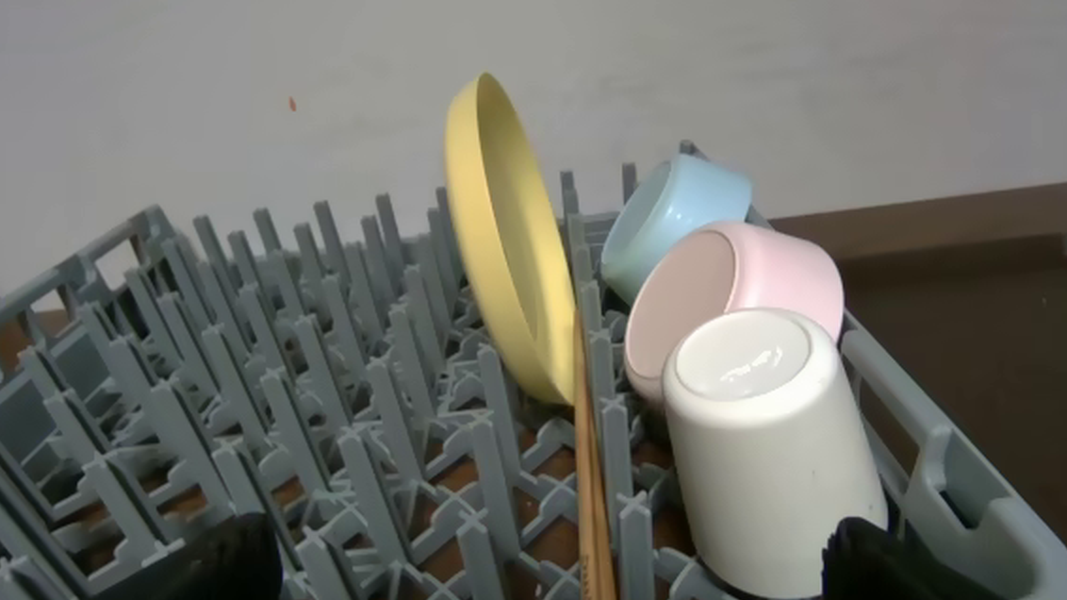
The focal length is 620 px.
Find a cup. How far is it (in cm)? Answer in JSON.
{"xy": [739, 265], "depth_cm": 27.2}
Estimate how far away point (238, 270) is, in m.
0.562
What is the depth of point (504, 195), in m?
0.365
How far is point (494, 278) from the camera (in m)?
0.256
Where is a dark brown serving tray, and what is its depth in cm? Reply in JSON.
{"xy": [1011, 319], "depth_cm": 41.6}
